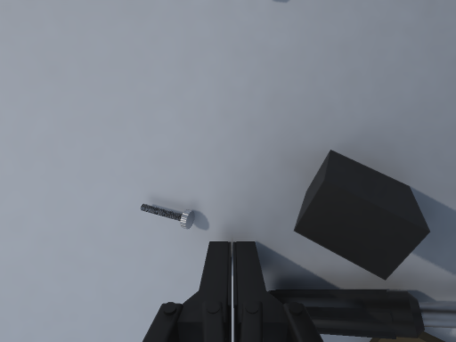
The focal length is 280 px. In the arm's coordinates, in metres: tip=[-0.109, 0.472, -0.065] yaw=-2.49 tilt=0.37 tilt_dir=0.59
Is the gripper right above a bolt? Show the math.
Bolt: at (183, 218)
Going straight down, the gripper lands at: (235, 252)
Gap right in the image ≈ -0.024 m
Gap up in the image ≈ 0.020 m
Image right, in the arm's axes = (cos(yaw), sin(yaw)) = (cos(-2.49), sin(-2.49)) = (-0.795, -0.606)
Image up, in the arm's axes = (-sin(yaw), cos(yaw)) = (0.606, -0.795)
Move = gap right × image right + gap up × image up = -0.024 × (-0.795, -0.606) + 0.020 × (0.606, -0.795) = (0.031, -0.001) m
New position = tip + move = (-0.109, 0.472) + (0.031, -0.001) = (-0.078, 0.471) m
Distance to move = √(0.031² + (-0.001)²) = 0.031 m
Lined up (within 0.02 m)? 0.031 ≥ 0.02, so no
